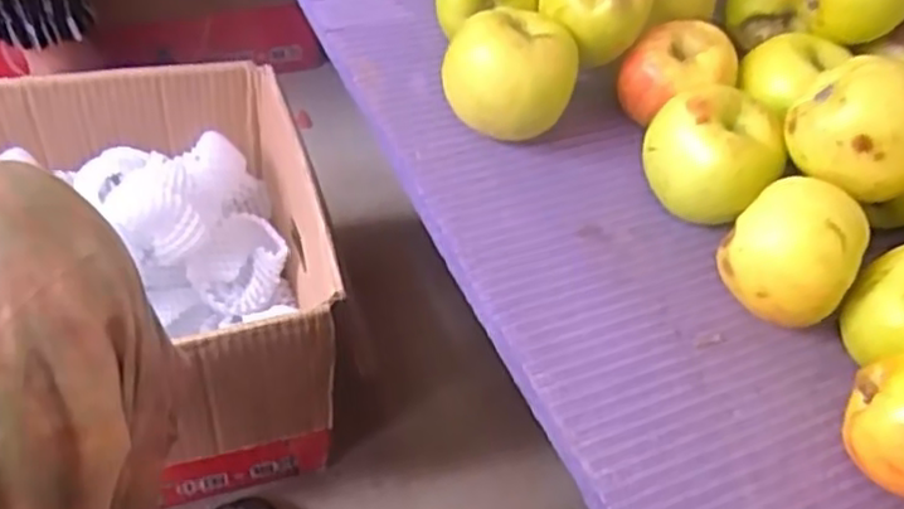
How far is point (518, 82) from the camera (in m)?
0.392
